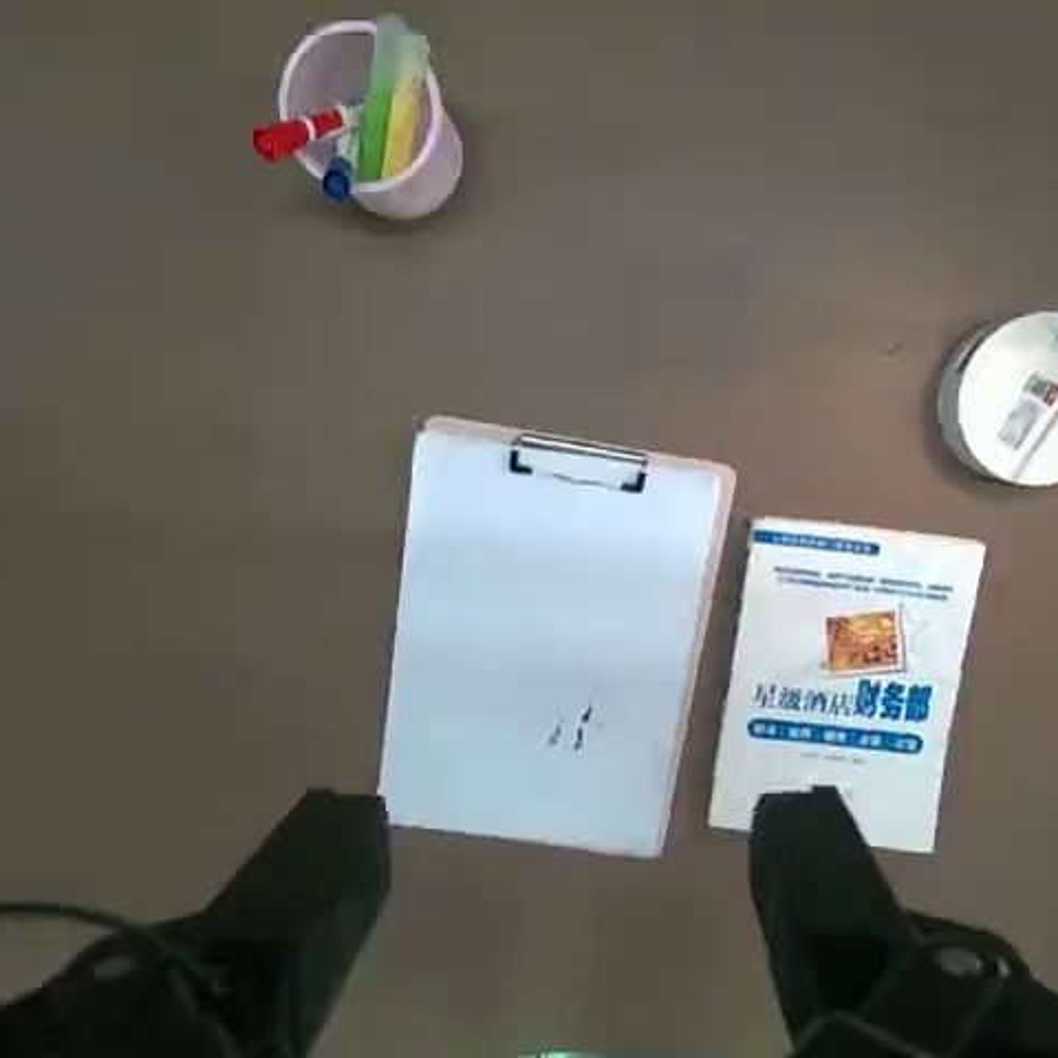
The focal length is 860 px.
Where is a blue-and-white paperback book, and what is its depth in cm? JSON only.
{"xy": [849, 684], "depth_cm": 62.8}
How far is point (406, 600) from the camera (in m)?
0.616
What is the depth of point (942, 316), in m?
0.596
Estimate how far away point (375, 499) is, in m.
0.608
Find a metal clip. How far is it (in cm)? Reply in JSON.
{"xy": [578, 452], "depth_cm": 59.8}
